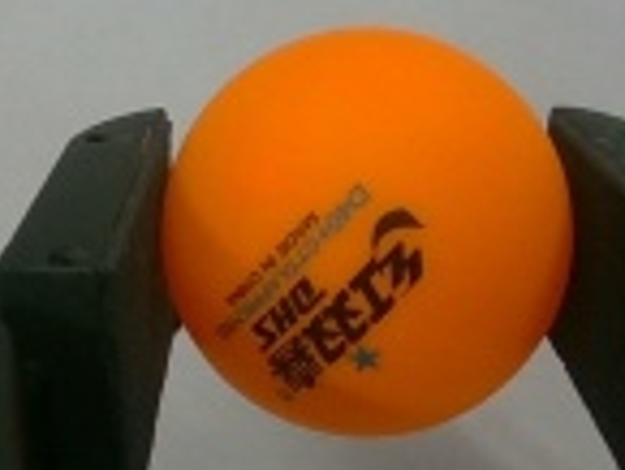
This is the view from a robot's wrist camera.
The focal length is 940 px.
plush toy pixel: Not in view
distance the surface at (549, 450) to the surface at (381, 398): 67mm
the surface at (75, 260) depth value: 75mm
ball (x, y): (368, 230)
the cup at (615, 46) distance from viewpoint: Not in the image
